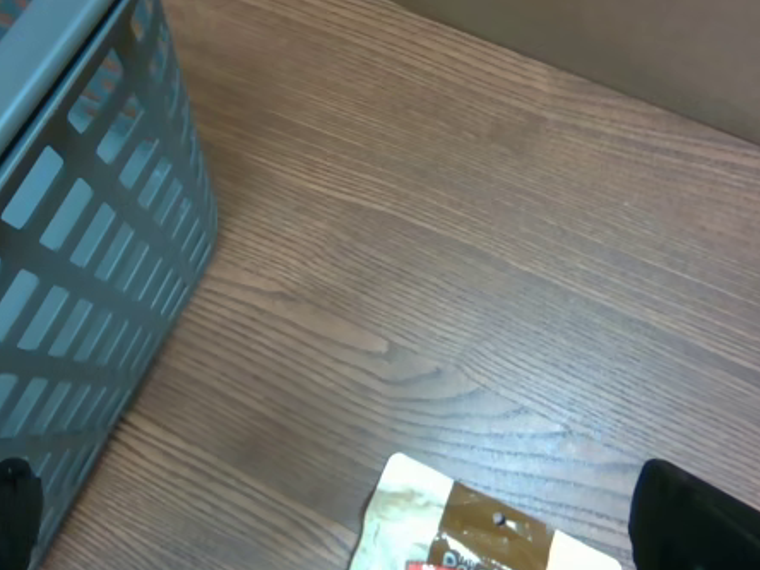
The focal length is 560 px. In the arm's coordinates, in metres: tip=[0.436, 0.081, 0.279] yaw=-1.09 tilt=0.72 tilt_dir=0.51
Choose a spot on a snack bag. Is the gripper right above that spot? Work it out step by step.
Snack bag: pixel (439, 526)
Going straight down, the gripper lands at: (336, 460)
Offset right in the image ≈ 0.065 m
Offset up in the image ≈ -0.040 m
Image right, in the arm's axes = (cos(yaw), sin(yaw)) = (cos(-1.09), sin(-1.09)) = (0.462, -0.887)
Image up, in the arm's axes = (-sin(yaw), cos(yaw)) = (0.887, 0.462)
Move = offset right × image right + offset up × image up = 0.065 × (0.462, -0.887) + (-0.040) × (0.887, 0.462) = (-0.005, -0.076) m
Target = tip + move = (0.436, 0.081) + (-0.005, -0.076) = (0.431, 0.005) m
Distance to move = √((-0.005)² + (-0.076)²) = 0.076 m
Lined up (within 0.02 m)? 0.076 ≥ 0.02, so no
